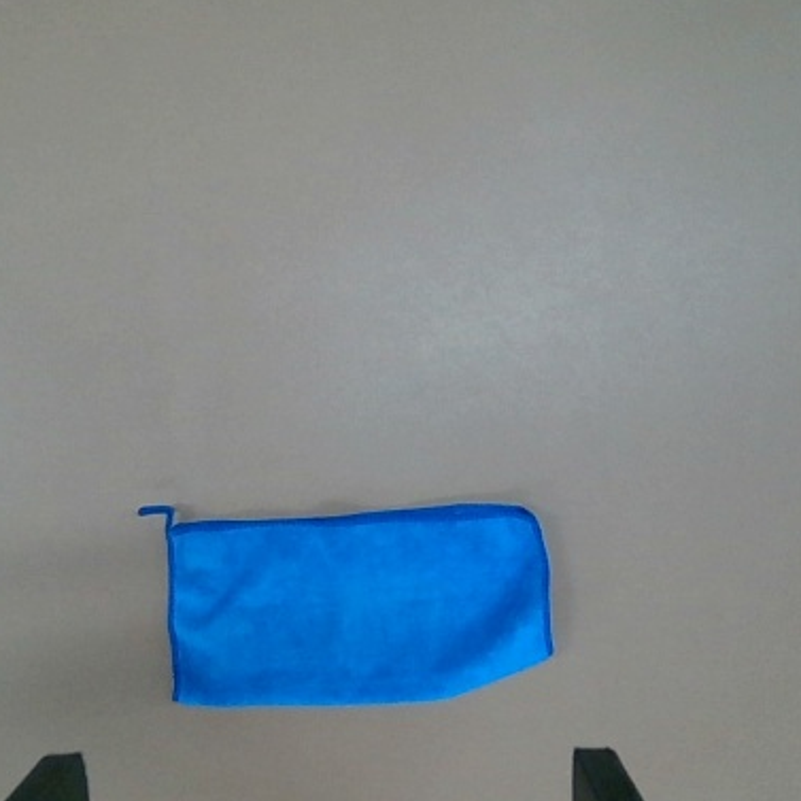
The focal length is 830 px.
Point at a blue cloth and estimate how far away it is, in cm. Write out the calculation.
Location: (396, 606)
Endpoints: (169, 606), (549, 604)
Apparent span = √((549 - 169)² + (606 - 604)²) = 380 px
True span ≈ 29.8 cm
Distance = focal length × true span / apparent span = 830 × 29.8 / 380 = 65.1 cm
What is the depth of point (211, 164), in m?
0.630
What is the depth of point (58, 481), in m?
0.647
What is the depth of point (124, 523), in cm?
65.0
